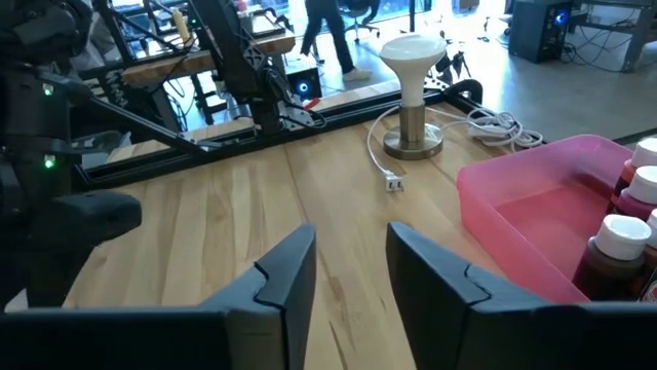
After a vertical cut through the gripper's center, which piece, right or left, should I keep to hold on to the dark-and-orange banded bottle at (644, 157)?
Right
Hand placement for shoving the dark-and-orange banded bottle at (644, 157) away from the gripper: left or right side of it, from the camera's view?
Left
